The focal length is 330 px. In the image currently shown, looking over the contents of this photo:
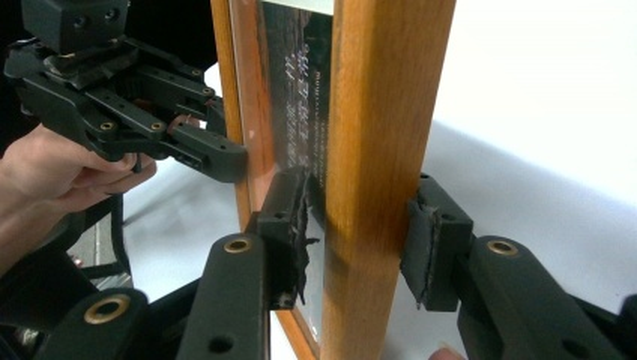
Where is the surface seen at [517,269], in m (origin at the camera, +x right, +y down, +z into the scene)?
(0.038, 0.017, 0.062)

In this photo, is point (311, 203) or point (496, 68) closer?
point (311, 203)

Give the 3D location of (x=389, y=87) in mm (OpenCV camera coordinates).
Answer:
(14, -18, 65)

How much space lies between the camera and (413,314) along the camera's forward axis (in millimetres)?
162

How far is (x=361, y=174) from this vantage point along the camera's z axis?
0.072 metres

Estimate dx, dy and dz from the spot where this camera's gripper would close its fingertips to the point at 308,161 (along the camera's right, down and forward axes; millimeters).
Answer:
(-11, -12, -19)

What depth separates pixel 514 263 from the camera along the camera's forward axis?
0.064 metres

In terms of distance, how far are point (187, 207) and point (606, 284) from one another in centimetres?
29.2

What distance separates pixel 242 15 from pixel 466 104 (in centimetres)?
16.7

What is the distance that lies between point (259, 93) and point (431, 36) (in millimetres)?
85

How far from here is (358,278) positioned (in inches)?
3.44

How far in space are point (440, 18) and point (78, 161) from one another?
23.1 centimetres

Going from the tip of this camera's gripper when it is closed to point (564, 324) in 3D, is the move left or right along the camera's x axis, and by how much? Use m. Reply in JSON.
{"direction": "right", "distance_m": 0.029}

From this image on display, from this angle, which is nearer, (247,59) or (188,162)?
(247,59)

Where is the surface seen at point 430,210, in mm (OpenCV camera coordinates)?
(27, 7, 77)

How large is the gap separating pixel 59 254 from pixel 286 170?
1.287 feet

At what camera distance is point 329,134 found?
7.4 cm

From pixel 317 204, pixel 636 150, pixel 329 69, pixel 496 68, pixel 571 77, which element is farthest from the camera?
pixel 496 68

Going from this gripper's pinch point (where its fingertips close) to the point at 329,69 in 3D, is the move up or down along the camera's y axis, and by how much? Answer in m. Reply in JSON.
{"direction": "up", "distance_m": 0.030}

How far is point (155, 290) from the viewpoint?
0.819 ft

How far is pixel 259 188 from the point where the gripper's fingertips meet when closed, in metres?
0.073

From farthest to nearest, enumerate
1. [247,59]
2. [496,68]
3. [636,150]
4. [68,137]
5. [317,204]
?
[496,68]
[68,137]
[636,150]
[247,59]
[317,204]

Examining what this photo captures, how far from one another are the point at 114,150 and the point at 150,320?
0.478 feet

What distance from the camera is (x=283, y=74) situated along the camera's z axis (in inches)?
3.80

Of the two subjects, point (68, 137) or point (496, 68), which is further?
point (496, 68)

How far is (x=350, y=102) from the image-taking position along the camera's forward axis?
0.214 ft

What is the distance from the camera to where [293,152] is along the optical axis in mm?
105
